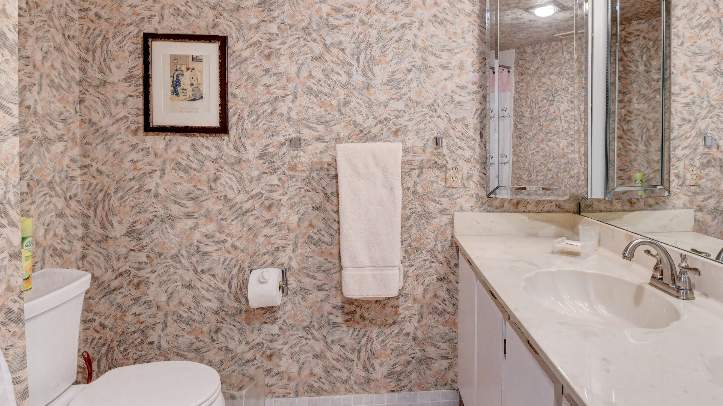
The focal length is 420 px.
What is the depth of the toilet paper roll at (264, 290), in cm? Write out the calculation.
Endpoints: (267, 267), (267, 307)
Physical size ≈ 17.1 cm
Apparent size = 307 − 267 = 40 px
Depth = focal length × physical size / apparent size = 420 × 17.1 / 40 = 179.6 cm
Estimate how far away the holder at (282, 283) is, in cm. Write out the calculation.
Endpoints: (258, 281), (287, 281)
Physical size ≈ 12.5 cm
Apparent size = 287 − 258 = 29 px
Depth = focal length × physical size / apparent size = 420 × 12.5 / 29 = 181.0 cm
